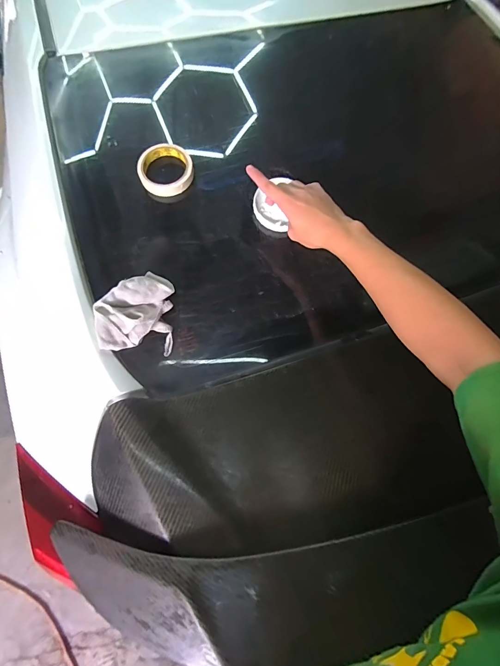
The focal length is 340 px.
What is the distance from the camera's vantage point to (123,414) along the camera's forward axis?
485 mm

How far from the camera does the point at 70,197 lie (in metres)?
0.60

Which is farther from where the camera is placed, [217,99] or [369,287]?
[217,99]

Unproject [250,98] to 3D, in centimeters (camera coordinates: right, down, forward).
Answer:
(0.3, -104.9, 152.5)

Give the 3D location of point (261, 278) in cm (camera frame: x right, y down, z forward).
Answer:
(2.0, -9.1, 57.0)

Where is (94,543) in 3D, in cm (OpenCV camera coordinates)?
(-19.6, 26.7, 43.3)

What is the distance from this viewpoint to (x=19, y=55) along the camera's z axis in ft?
2.42

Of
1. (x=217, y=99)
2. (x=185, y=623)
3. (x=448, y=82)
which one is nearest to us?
(x=185, y=623)

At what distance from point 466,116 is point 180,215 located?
111.6 cm

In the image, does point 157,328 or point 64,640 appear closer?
point 157,328

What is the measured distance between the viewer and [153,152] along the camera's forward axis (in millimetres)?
605

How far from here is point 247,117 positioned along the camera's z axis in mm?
1508

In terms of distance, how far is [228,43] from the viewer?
154.8cm

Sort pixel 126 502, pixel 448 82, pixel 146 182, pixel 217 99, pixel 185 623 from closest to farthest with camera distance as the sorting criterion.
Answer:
1. pixel 185 623
2. pixel 126 502
3. pixel 146 182
4. pixel 448 82
5. pixel 217 99

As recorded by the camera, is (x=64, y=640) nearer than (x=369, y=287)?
No

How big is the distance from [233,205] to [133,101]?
948 mm

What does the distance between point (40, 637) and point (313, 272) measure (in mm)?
1410

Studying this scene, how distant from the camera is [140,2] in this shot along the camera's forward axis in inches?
69.72

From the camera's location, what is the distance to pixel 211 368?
21.52 inches

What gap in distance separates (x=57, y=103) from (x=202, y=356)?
0.65 meters

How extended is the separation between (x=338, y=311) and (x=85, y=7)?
1.73m

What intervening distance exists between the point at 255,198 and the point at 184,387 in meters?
0.34

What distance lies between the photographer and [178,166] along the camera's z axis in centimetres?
62.1
